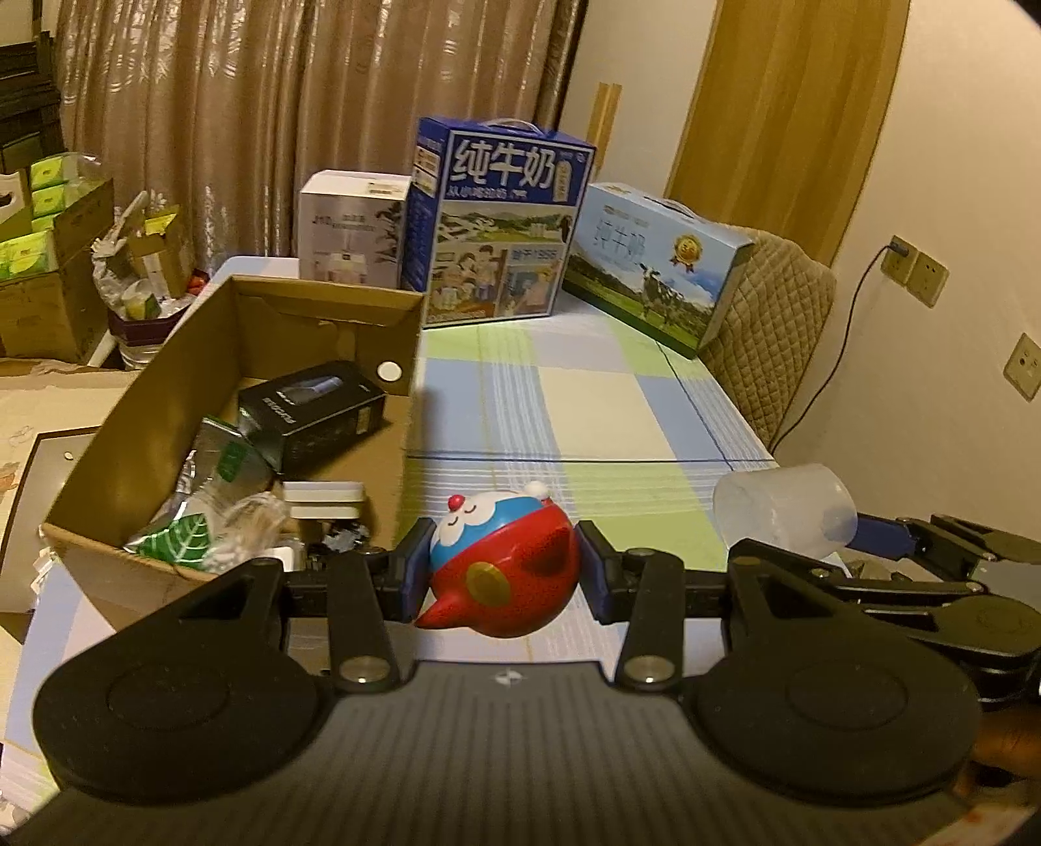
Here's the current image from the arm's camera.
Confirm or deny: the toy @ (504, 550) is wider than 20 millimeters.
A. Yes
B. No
A
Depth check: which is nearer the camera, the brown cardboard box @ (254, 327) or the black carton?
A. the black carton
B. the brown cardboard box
A
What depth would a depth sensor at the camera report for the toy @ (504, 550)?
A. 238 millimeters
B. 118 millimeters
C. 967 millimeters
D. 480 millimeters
B
